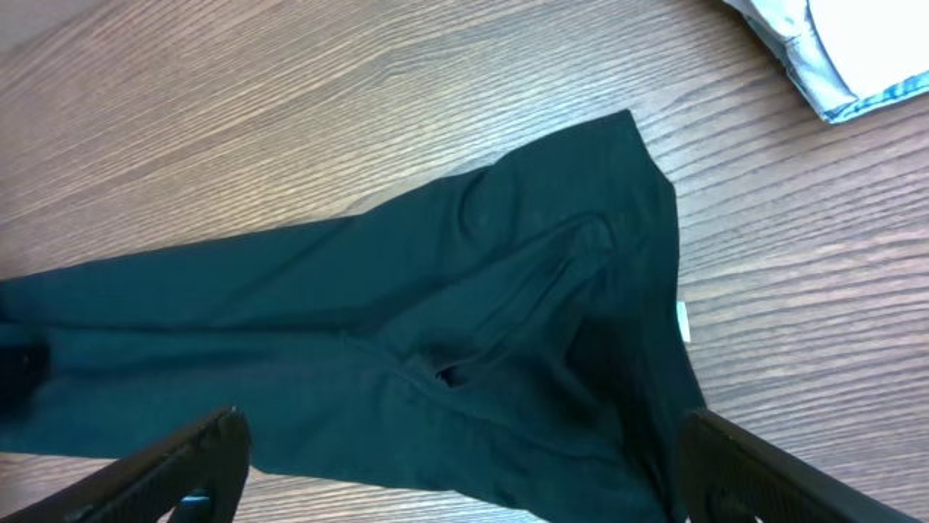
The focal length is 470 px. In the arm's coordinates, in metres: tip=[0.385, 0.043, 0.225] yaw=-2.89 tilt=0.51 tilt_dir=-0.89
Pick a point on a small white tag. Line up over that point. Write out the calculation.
Small white tag: pixel (684, 323)
Where the gripper would land: (536, 325)
Gap right in the image ≈ 0.093 m
Gap up in the image ≈ 0.003 m
Image right, in the arm's axes = (cos(yaw), sin(yaw)) = (cos(-2.89), sin(-2.89)) = (-0.969, -0.249)
Image up, in the arm's axes = (-sin(yaw), cos(yaw)) = (0.249, -0.969)
Move = gap right × image right + gap up × image up = 0.093 × (-0.969, -0.249) + 0.003 × (0.249, -0.969) = (-0.089, -0.026) m
Target = tip + move = (0.385, 0.043) + (-0.089, -0.026) = (0.296, 0.017) m
Distance to move = √((-0.089)² + (-0.026)²) = 0.093 m
Lined up before moving (within 0.02 m)? 0.093 ≥ 0.02, so no
